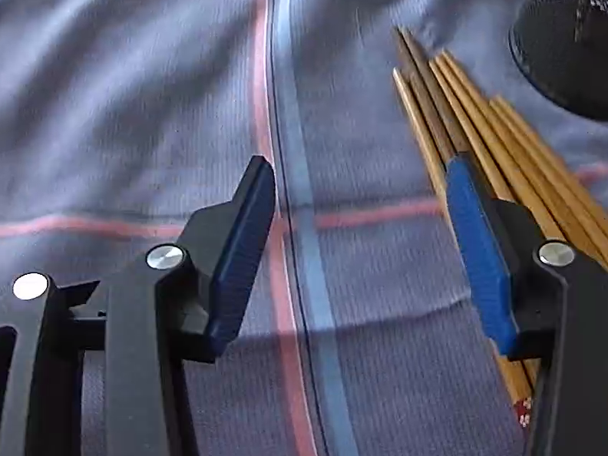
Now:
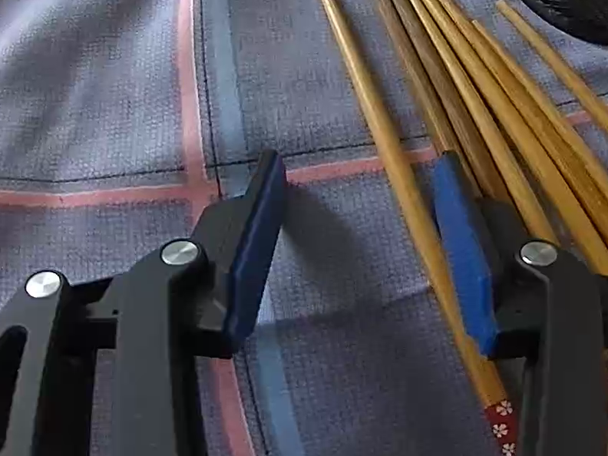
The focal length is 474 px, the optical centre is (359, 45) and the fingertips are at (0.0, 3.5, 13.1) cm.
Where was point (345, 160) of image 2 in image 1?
[389, 207]
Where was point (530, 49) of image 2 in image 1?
[535, 124]
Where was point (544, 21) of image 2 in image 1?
[547, 101]
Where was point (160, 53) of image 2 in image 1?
[238, 119]
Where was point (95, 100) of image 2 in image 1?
[183, 154]
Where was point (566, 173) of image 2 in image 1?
[561, 223]
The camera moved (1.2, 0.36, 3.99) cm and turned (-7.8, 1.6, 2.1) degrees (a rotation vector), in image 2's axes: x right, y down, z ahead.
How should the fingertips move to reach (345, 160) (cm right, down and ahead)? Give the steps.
Match in image 1: (389, 207)
Lens distortion: too large to triangulate
Depth by eye ≈ 12.9 cm
Right of the camera = (x - centre x) × depth / focal length = (345 - 359) × 12.9 / 474 = -0.4 cm
Down from the camera = (y - centre y) × depth / focal length = (160 - 45) × 12.9 / 474 = 3.1 cm
From the fingertips = (right, down, depth) - fingertips = (-0.4, 3.1, 12.9) - (0.0, 3.5, 13.1) = (-0.4, -0.4, -0.2) cm
Between the fingers? yes
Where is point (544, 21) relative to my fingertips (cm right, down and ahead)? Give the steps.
Match in image 1: (547, 101)
Lens distortion: too large to triangulate
Depth by eye ≈ 16.8 cm
Right of the camera ≈ 6.9 cm
Down from the camera ≈ -0.9 cm
From the fingertips = (right, down, depth) - fingertips = (6.9, -0.9, 16.8) - (0.0, 3.5, 13.1) = (6.9, -4.4, 3.7) cm
Between the fingers? no
